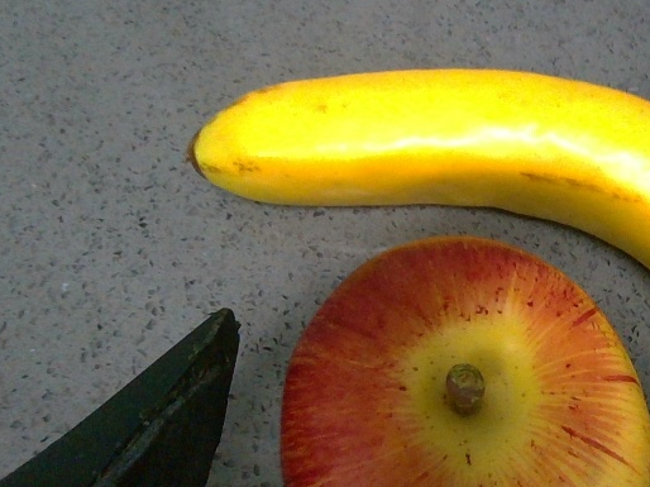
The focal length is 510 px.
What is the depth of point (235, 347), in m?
0.101
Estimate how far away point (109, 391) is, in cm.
14.0
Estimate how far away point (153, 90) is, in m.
0.202
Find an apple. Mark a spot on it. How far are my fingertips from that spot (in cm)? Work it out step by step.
Where the fingertips would meet: at (438, 317), depth ≈ 10.2 cm
Apple: at (466, 387), depth ≈ 8.0 cm
Forward = object depth − fingertip depth = 8.0 − 10.2 = -2.2 cm
Right of the fingertips ≈ 0.2 cm
Down from the fingertips ≈ 0.7 cm
Straight-line distance = √(forward² + right² + down²) = √((-2.2)² + 0.2² + 0.7²) = 2.3 cm
